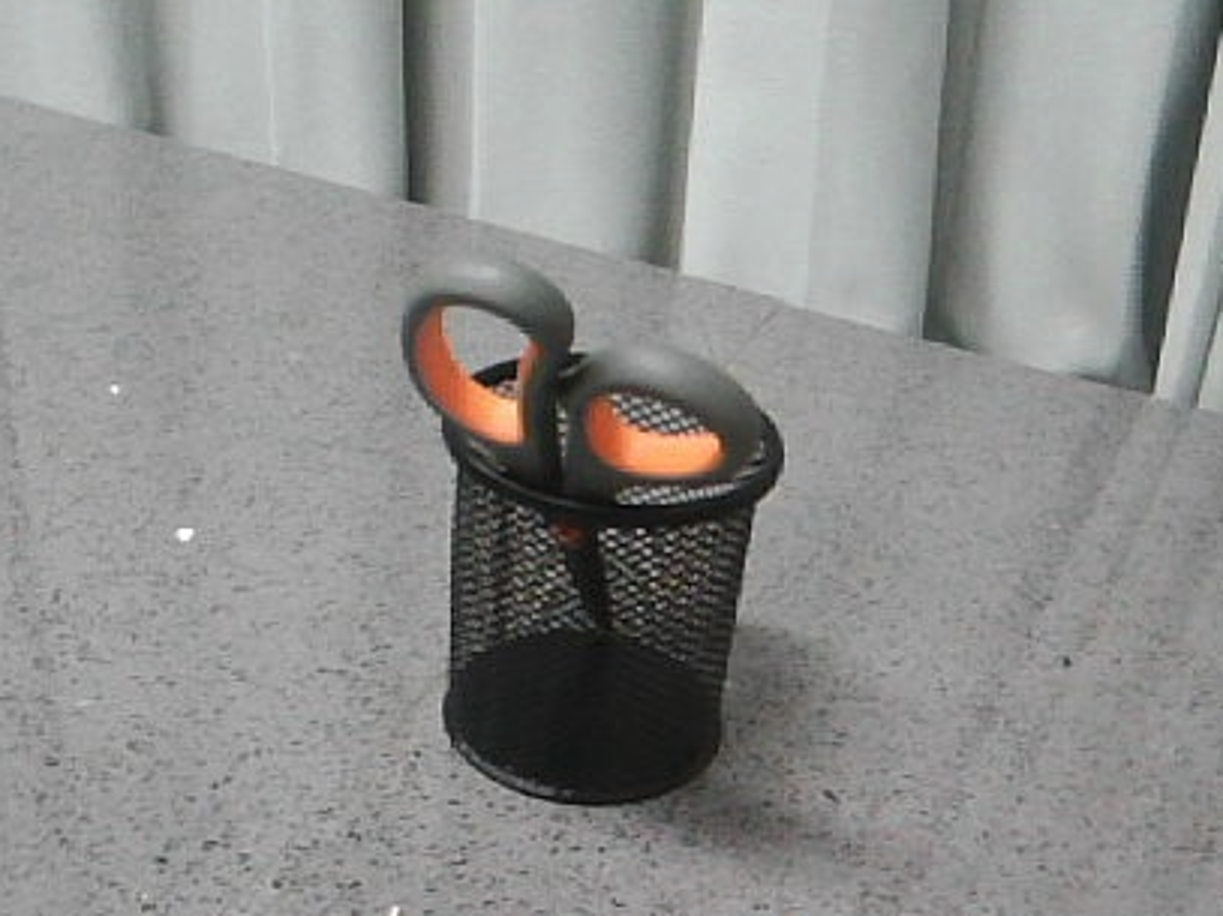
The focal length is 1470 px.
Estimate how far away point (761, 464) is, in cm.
35.5
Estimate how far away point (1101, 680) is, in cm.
49.0
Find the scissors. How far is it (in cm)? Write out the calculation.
Position in the image: (554, 448)
Opposite edges: (406, 314), (720, 479)
Apparent size = sqrt((720 - 406)^2 + (479 - 314)^2) = 355 px
Actual size ≈ 7.5 cm
Distance = focal length * actual size / apparent size = 1470 * 7.5 / 355 = 31.1 cm
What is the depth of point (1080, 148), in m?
0.696
